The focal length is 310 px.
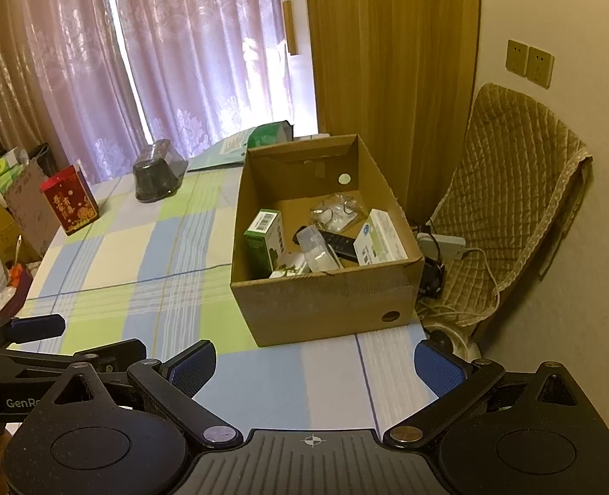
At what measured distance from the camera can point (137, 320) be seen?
46.4cm

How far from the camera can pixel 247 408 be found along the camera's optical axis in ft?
1.14

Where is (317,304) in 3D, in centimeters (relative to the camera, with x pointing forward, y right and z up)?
(35.6, 1.5, -6.4)

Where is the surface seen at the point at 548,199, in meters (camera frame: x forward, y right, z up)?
(0.522, 0.513, 0.111)

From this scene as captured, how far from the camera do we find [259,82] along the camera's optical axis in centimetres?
146.1

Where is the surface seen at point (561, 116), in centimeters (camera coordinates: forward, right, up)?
(49.4, 56.8, 30.6)

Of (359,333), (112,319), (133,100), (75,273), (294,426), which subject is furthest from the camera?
(133,100)

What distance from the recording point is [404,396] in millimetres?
336

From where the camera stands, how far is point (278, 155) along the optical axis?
22.58 inches

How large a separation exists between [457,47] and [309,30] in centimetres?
43.1

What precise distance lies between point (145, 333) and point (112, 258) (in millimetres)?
237

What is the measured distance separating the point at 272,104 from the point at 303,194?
112.2 centimetres

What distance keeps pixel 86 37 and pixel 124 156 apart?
0.76m

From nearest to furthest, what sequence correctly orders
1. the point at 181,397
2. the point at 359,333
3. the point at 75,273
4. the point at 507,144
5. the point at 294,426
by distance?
the point at 181,397 → the point at 294,426 → the point at 359,333 → the point at 75,273 → the point at 507,144

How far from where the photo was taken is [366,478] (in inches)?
1.61

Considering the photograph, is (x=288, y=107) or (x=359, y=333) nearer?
(x=359, y=333)

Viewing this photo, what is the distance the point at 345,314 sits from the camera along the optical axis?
1.226 ft

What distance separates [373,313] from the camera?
1.243 feet

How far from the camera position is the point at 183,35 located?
1.24 meters

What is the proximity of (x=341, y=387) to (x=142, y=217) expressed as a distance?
58.2cm

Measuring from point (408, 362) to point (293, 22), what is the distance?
109.9 centimetres

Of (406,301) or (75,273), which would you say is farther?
(75,273)

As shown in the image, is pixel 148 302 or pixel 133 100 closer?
pixel 148 302
